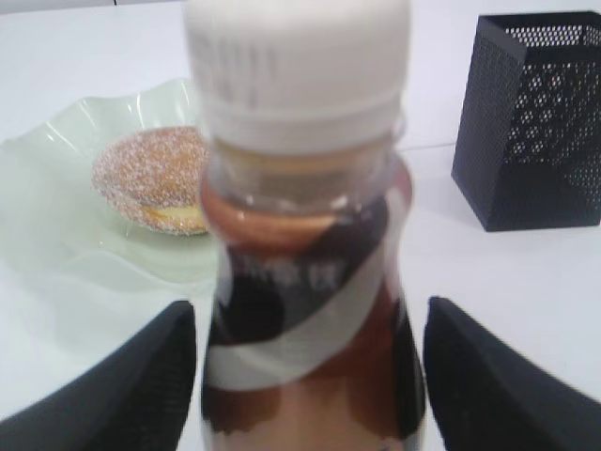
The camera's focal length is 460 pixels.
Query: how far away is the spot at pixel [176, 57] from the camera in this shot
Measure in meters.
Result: Approximately 0.572 meters.
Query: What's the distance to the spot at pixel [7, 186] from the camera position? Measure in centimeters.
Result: Estimated at 25.8 centimeters.
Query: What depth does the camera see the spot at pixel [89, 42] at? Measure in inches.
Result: About 25.0 inches.
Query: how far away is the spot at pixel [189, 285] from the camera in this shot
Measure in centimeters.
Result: Estimated at 25.5 centimeters.
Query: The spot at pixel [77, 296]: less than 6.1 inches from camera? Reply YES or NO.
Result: NO
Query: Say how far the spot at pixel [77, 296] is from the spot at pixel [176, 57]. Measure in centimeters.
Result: Close to 39.9 centimeters.
